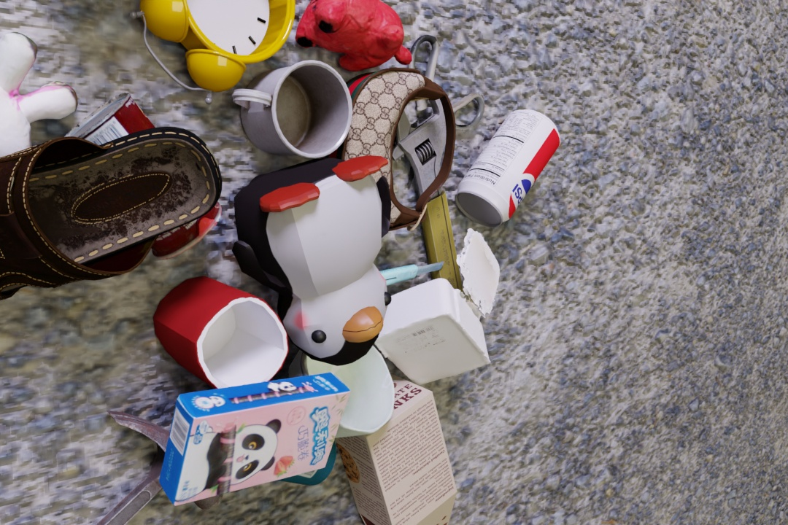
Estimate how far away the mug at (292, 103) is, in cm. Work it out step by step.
Opposite edges: (234, 101), (352, 101)
True size ≈ 10.7 cm
Size in the image = 352 − 234 = 118 px
Focal length ≈ 670 px
Distance = focal length × true size ÷ size in the image = 670 × 10.7 ÷ 118 = 60.8 cm
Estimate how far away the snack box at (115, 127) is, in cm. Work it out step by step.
Opposite edges: (98, 110), (196, 243)
True size ≈ 13.5 cm
Size in the image = √((196 − 98)² + (243 − 110)²) = 165 px
Distance = focal length × true size ÷ size in the image = 670 × 13.5 ÷ 165 = 54.8 cm
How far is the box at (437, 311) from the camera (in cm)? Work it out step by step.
Opposite edges: (469, 229), (469, 371)
True size ≈ 15.8 cm
Size in the image = 371 − 229 = 142 px
Distance = focal length × true size ÷ size in the image = 670 × 15.8 ÷ 142 = 74.5 cm
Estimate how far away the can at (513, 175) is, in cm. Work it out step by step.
Opposite edges: (542, 113), (471, 219)
True size ≈ 15.0 cm
Size in the image = √((542 − 471)² + (219 − 113)²) = 128 px
Distance = focal length × true size ÷ size in the image = 670 × 15.0 ÷ 128 = 78.5 cm
